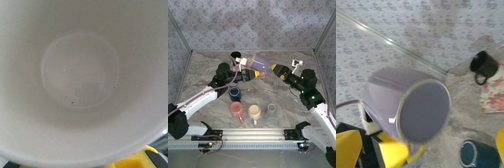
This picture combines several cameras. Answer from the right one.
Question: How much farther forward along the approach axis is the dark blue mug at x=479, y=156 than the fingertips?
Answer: 17.6 centimetres

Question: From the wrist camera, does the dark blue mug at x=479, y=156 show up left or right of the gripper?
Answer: right

